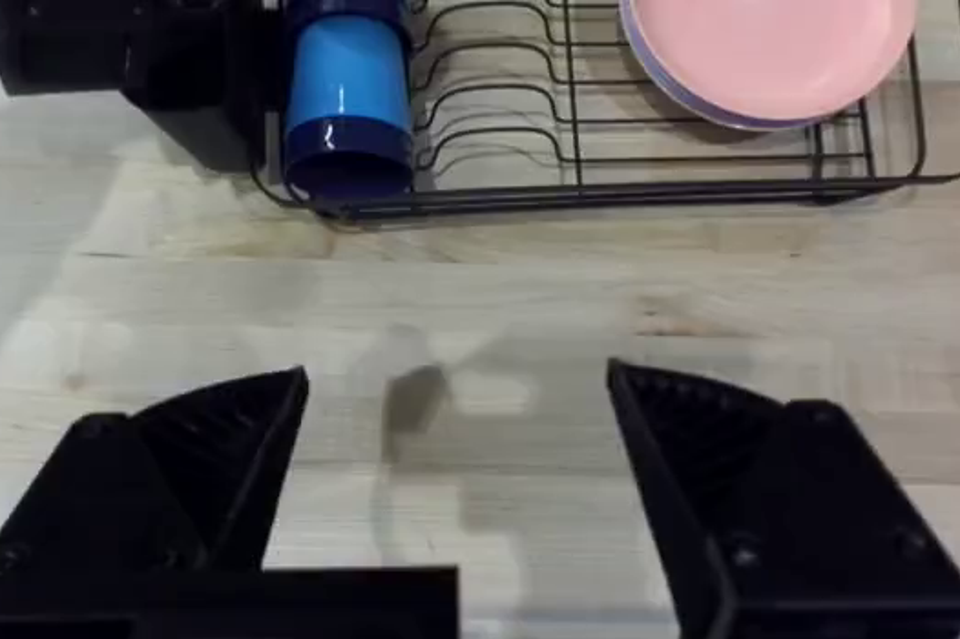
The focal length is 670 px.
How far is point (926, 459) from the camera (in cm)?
41.6
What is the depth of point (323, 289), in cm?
43.6
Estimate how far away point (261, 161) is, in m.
0.392
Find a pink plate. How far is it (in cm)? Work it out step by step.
Pixel: (769, 57)
Edge pixels: (643, 65), (895, 65)
Span in the image = 895 - 643 = 252 px
Actual span ≈ 14.3 cm
Depth = focal length * actual span / span in the image = 670 * 14.3 / 252 = 38.0 cm
